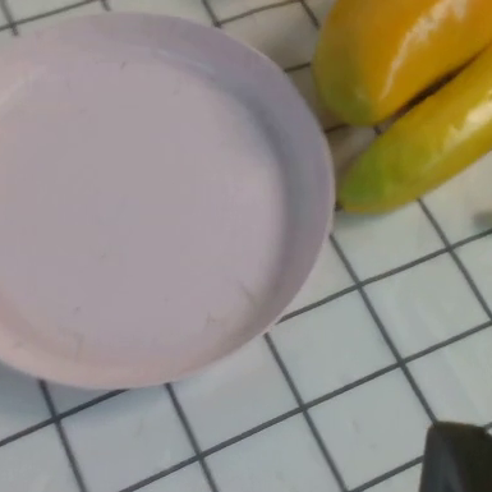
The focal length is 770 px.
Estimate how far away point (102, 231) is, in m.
0.34
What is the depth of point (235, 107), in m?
0.36
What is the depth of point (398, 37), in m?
0.33
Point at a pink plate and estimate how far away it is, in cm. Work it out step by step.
Position in the image: (111, 191)
Edge pixels: (27, 36), (210, 365)
Size in pixels = √((210 − 27)² + (365 − 36)²) = 376 px
Actual size ≈ 17.3 cm
Distance = focal length × actual size / size in pixels = 770 × 17.3 / 376 = 35.4 cm
